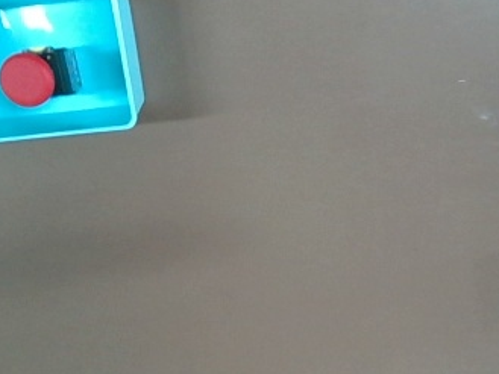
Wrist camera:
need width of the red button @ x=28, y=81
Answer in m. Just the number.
0.037
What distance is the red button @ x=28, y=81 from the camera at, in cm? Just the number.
41.7
